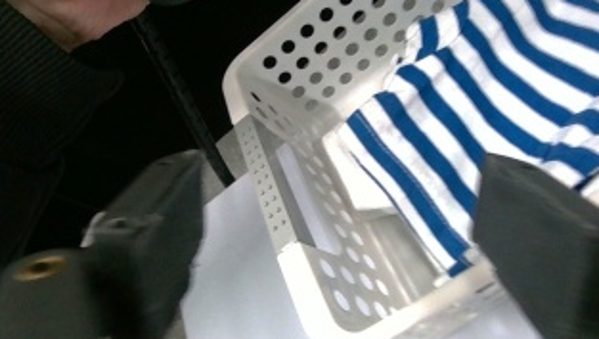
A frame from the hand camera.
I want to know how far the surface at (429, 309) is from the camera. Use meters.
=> It's roughly 0.125 m from the lens.
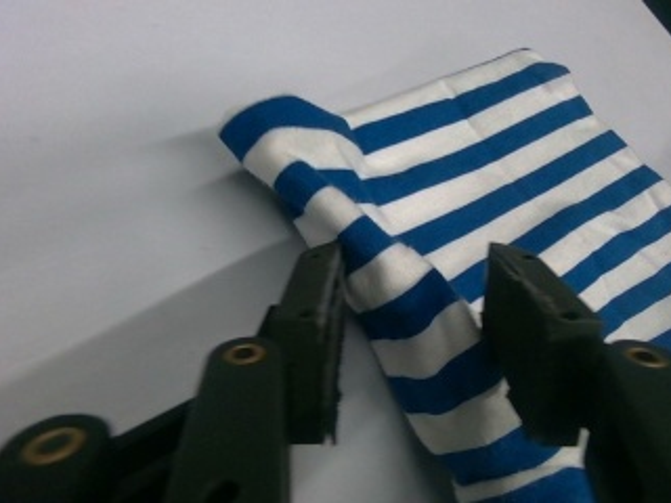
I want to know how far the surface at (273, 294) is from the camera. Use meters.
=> It's roughly 0.119 m from the lens.
